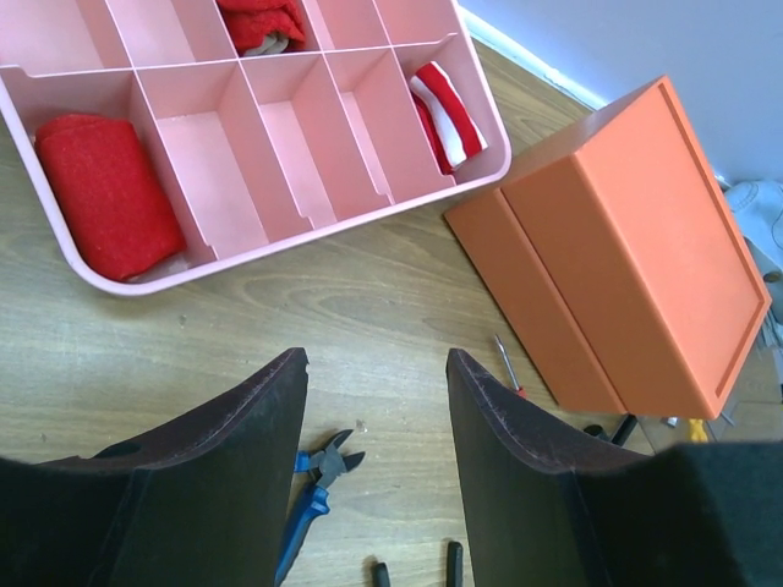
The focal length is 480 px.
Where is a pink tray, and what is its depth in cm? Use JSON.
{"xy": [319, 147], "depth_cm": 36.1}
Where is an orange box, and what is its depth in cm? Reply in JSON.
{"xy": [607, 250], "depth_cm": 33.6}
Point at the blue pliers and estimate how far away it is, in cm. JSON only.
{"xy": [324, 465], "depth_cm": 33.0}
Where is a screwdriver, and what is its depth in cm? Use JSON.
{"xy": [509, 367], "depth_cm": 45.1}
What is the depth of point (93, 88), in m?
0.254
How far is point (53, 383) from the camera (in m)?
0.272
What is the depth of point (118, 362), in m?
0.290
